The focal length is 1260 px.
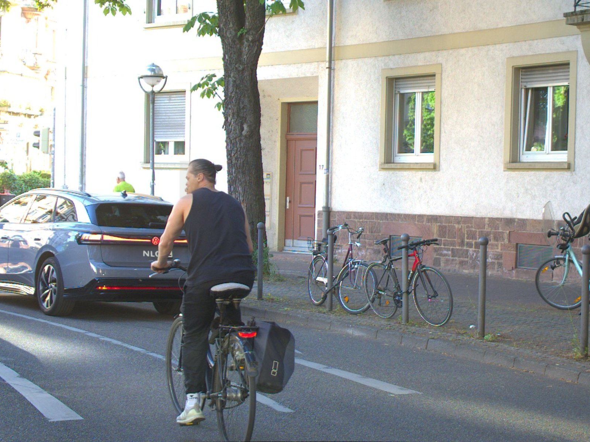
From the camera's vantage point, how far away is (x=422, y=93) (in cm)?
2236

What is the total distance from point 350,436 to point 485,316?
733 centimetres

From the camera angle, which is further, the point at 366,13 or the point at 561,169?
the point at 366,13

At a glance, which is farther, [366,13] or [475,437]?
[366,13]

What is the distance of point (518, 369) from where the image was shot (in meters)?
11.7

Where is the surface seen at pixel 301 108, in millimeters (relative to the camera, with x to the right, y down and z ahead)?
(127, -2267, 25594)

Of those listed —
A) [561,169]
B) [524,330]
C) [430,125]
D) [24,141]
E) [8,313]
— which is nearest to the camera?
[524,330]

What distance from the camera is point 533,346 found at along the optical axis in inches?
496

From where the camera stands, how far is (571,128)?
20194mm

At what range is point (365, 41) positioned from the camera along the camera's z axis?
23.2 m

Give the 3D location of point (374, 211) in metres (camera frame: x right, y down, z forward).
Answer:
(1.44, -0.17, 23.00)

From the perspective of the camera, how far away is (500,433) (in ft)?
27.4

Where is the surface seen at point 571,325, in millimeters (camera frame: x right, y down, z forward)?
(3084, 1161, 14059)

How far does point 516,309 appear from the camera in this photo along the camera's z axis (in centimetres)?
1587

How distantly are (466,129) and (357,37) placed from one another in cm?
335

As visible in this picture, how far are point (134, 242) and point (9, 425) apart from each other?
642 centimetres

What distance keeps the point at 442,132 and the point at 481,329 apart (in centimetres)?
1257

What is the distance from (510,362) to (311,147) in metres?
13.9

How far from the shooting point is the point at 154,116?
89.9 feet

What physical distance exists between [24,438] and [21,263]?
8773 millimetres

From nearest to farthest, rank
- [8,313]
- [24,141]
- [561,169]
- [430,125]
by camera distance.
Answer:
[8,313], [561,169], [430,125], [24,141]

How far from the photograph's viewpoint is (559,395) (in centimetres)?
1005

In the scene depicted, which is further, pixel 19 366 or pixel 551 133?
pixel 551 133
